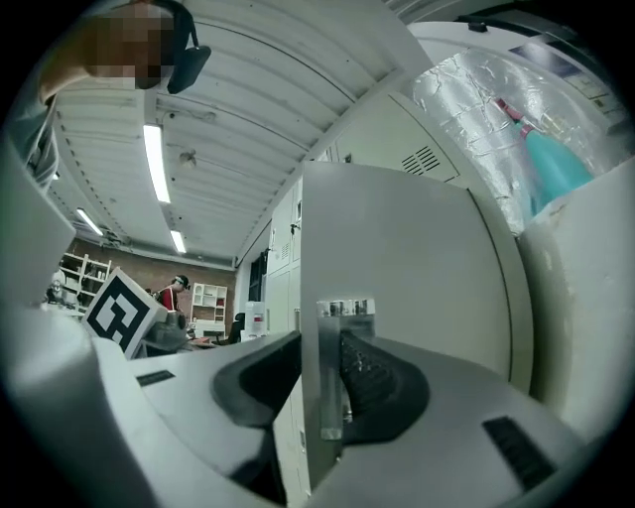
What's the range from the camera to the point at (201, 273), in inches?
153.1
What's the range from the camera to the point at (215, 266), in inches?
160.2
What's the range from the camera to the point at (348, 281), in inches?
4.5
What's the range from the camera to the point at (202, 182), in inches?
68.6
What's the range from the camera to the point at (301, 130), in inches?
52.1
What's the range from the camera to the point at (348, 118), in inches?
43.3
